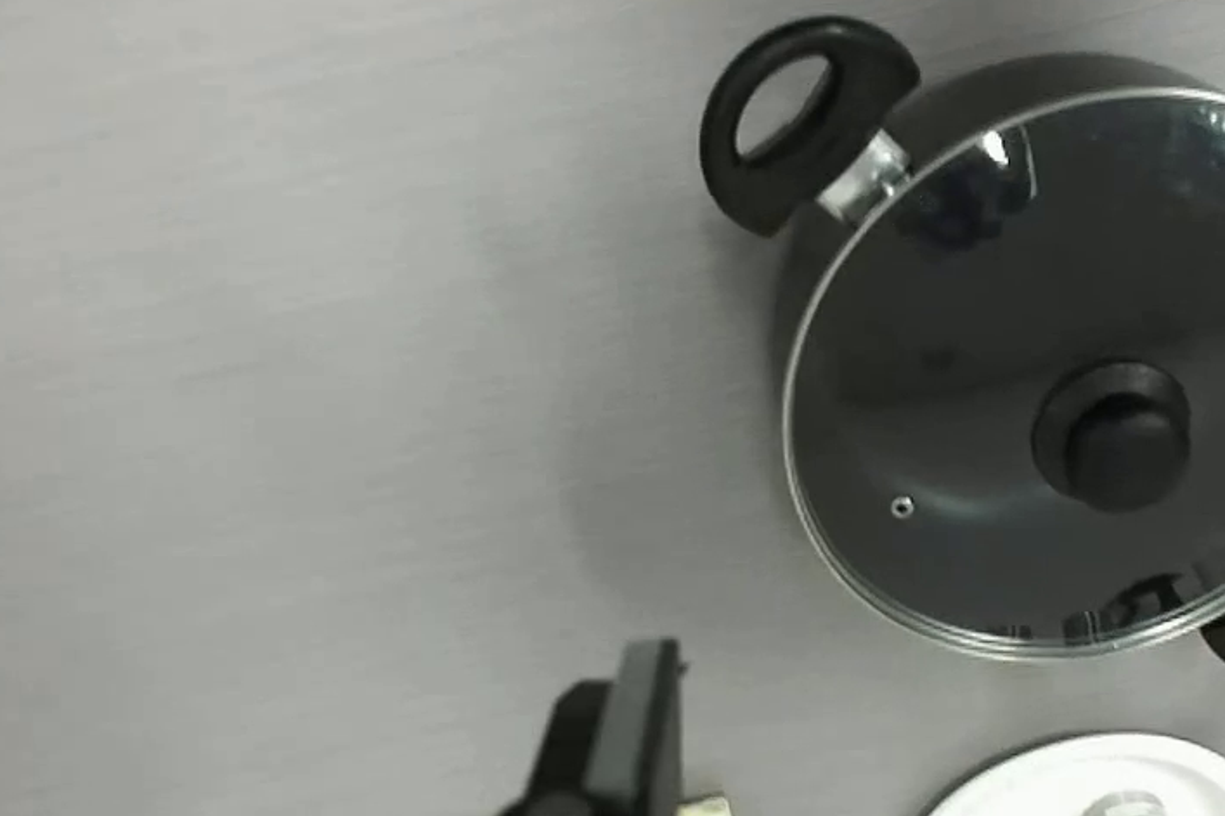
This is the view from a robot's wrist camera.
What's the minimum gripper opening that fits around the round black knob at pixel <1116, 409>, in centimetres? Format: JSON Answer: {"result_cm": 5.6}
